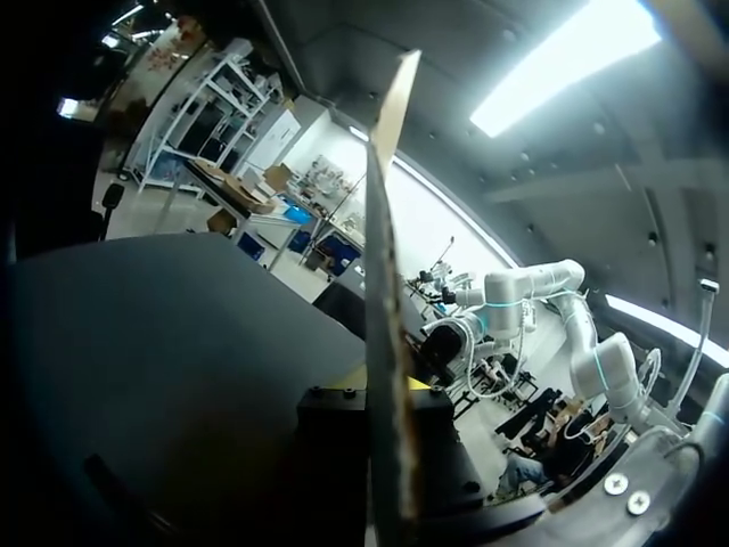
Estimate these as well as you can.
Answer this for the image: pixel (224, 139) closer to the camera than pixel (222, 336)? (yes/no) no
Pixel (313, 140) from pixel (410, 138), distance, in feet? about 6.4 feet
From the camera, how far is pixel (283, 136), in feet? about 10.5 feet
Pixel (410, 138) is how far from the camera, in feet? about 12.7 feet
